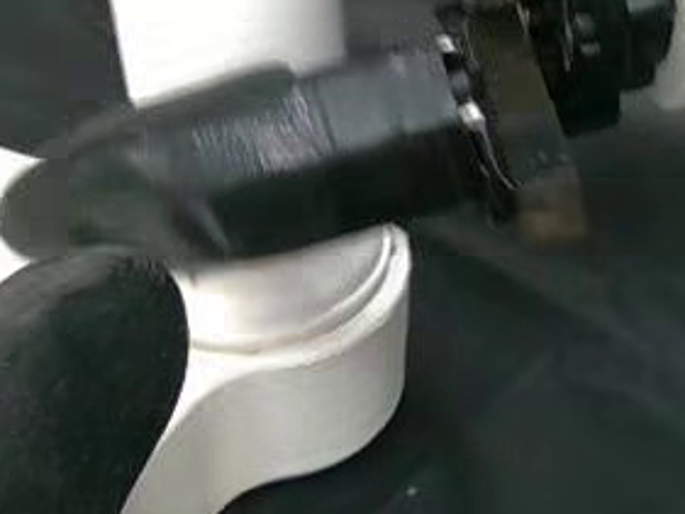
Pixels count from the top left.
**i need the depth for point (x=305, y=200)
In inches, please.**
4.9

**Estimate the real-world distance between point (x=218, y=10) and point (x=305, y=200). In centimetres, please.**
2.8

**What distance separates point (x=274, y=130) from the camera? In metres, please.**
0.124

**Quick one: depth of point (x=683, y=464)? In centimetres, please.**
18.8

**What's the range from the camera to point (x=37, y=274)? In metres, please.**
0.086

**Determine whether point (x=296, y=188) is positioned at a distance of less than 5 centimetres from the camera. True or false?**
False.

